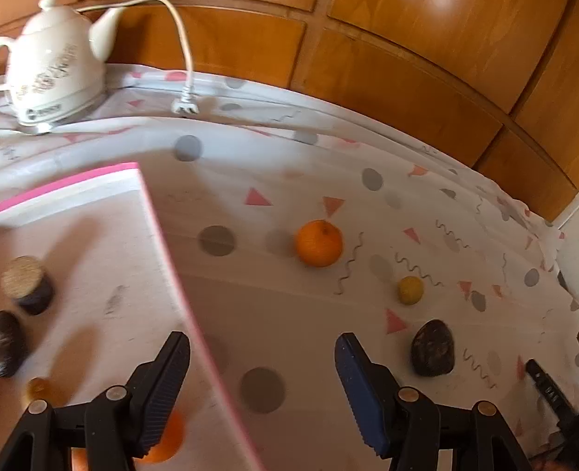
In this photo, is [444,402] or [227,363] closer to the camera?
[227,363]

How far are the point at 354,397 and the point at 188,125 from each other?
285 mm

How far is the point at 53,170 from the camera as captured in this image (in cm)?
21.3

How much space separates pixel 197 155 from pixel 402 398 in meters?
0.275

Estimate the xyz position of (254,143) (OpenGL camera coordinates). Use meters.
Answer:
(-0.036, 0.099, -0.295)

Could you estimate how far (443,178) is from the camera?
36.6cm

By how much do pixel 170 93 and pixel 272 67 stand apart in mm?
156

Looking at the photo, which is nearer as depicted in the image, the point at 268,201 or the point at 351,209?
the point at 268,201

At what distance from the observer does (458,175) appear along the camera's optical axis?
454 millimetres

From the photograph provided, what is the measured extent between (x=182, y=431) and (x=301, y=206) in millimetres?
221

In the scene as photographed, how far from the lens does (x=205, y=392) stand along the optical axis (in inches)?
5.73

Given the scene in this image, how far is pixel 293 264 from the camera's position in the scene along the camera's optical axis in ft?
0.764

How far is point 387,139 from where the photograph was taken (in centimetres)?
39.9

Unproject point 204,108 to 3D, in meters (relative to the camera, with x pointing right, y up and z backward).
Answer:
(-0.113, 0.177, -0.353)

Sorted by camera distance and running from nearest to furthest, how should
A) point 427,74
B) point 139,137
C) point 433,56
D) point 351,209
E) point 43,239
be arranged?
point 43,239 → point 139,137 → point 351,209 → point 433,56 → point 427,74

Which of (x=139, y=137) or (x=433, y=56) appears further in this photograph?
(x=433, y=56)

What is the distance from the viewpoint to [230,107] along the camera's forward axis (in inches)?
14.47

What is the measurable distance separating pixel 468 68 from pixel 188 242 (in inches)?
18.91

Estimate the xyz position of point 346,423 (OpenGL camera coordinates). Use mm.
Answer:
(42, -125, -160)

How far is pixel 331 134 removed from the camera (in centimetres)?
36.7

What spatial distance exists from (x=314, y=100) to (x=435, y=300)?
12.69 inches

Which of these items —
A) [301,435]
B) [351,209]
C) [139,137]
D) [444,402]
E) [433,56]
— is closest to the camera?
[301,435]

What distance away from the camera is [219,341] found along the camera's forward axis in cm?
17.2
